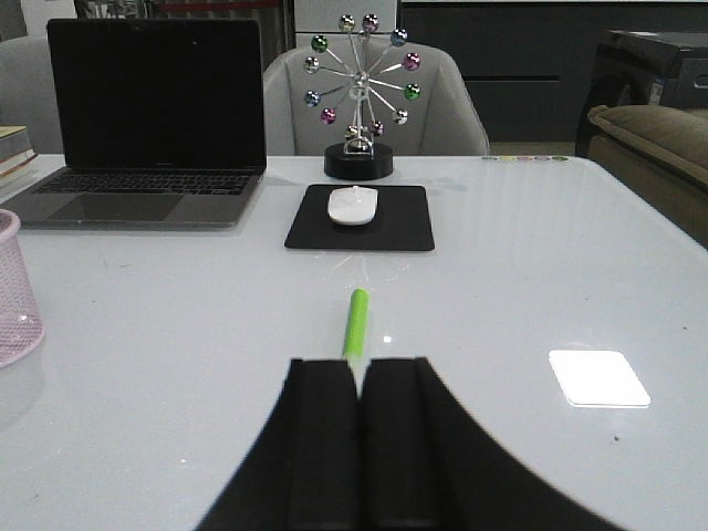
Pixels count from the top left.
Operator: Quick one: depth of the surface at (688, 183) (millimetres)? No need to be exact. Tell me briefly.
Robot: Close to 1196 millimetres.
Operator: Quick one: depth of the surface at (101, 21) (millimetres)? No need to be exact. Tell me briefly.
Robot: Close to 761 millimetres.
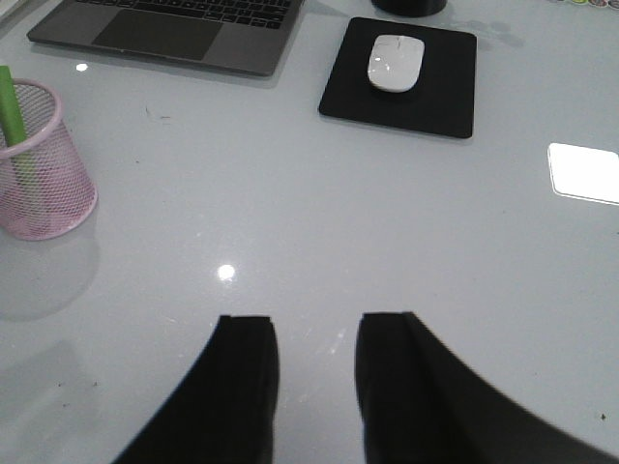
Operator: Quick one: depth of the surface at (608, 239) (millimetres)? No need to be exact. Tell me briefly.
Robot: Close to 417 millimetres.
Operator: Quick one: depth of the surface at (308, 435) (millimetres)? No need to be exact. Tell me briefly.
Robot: Close to 310 millimetres.
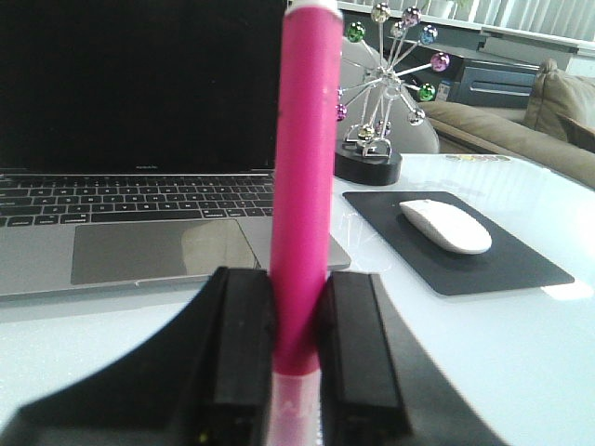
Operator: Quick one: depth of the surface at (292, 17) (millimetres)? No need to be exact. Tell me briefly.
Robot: Close to 102 millimetres.
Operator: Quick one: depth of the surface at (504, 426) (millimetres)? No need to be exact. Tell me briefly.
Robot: Close to 273 millimetres.
